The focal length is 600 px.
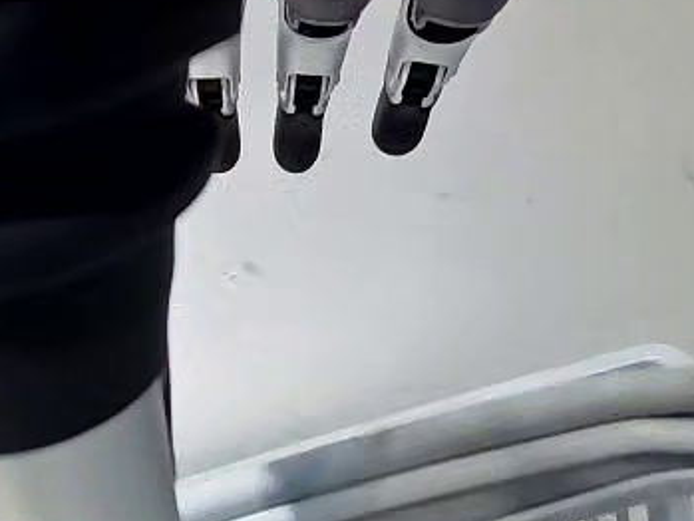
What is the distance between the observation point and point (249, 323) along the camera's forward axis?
549 millimetres

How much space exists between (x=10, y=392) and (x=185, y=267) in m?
0.471

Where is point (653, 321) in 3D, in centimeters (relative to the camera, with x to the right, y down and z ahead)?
(25.6, 5.2, 58.3)

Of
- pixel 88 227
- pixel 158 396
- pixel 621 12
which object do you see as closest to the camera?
pixel 88 227

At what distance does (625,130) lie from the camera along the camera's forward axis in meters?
0.531

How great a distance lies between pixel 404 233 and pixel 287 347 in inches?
5.86

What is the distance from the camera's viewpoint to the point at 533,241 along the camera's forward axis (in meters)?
0.567

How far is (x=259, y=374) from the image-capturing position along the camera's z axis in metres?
0.568

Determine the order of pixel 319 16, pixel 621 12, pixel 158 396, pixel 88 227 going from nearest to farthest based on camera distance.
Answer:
pixel 88 227 < pixel 158 396 < pixel 319 16 < pixel 621 12

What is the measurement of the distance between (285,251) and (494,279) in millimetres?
189

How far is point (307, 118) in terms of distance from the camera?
188 mm

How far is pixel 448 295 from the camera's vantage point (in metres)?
0.579

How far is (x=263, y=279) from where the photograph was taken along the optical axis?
1.764ft

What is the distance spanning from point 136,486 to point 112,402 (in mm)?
18

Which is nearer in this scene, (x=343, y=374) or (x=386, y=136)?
(x=386, y=136)

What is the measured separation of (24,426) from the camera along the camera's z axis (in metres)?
0.064

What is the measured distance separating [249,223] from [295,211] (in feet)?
0.134

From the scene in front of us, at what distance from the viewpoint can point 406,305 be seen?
0.576 meters

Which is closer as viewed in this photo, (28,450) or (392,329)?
(28,450)

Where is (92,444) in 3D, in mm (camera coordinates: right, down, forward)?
(-31, 23, 70)

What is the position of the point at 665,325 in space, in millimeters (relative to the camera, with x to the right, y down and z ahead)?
(265, 55, 584)

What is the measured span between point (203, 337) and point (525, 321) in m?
0.294

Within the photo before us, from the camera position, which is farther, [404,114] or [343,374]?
[343,374]
